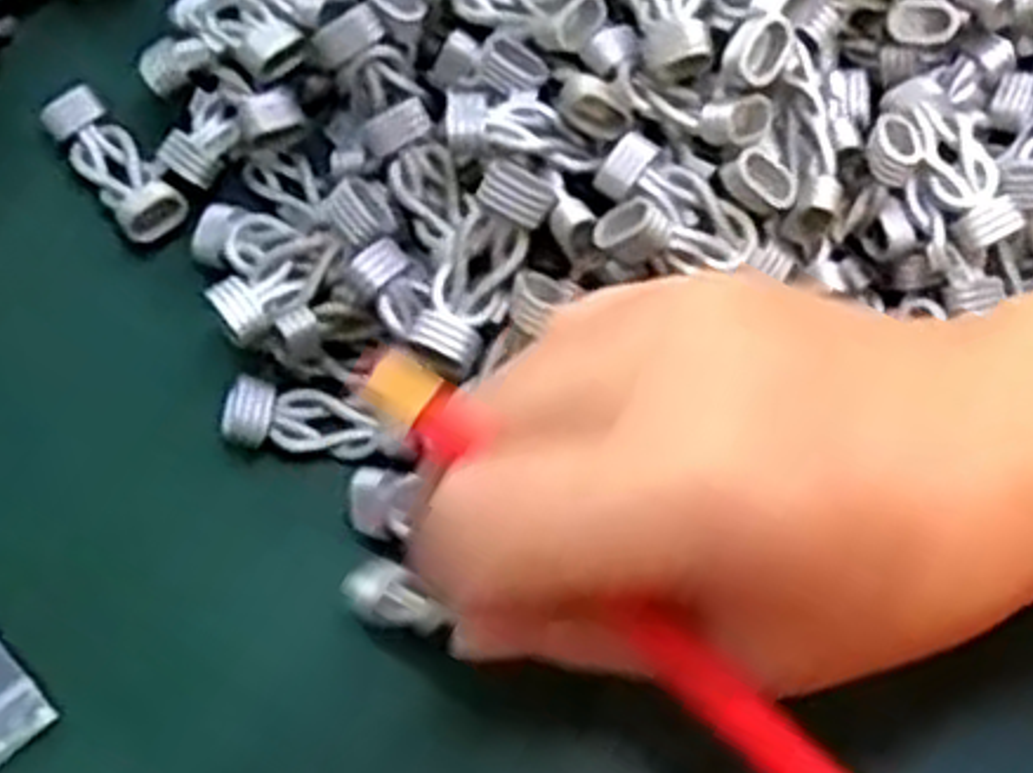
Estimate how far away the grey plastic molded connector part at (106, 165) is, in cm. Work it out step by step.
Edges: (52, 100), (170, 236)
Real span ≈ 4.4 cm
Apparent span = √((170 − 52)² + (236 − 100)²) = 180 px
Focal length ≈ 1490 px
Depth = focal length × real span / apparent span = 1490 × 4.4 / 180 = 36.4 cm
